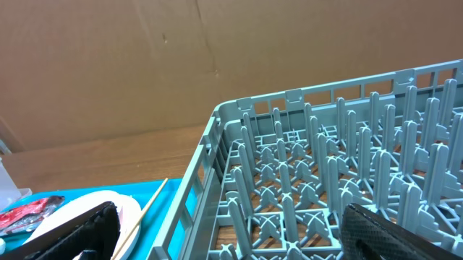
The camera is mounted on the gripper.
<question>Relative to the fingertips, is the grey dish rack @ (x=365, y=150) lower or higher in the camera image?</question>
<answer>higher</answer>
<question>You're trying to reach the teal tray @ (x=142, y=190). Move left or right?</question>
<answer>left</answer>
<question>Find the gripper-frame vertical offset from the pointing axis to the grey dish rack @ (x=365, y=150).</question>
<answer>down: 8.0 cm</answer>
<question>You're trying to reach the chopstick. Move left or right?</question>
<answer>left</answer>
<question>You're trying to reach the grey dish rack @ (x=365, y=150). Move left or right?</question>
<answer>right</answer>
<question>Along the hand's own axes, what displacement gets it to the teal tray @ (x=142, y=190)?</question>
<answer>left: 16.2 cm, down: 21.0 cm, forward: 27.2 cm</answer>
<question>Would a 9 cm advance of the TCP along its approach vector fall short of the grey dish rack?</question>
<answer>yes</answer>
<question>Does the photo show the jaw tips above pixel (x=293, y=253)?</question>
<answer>yes</answer>
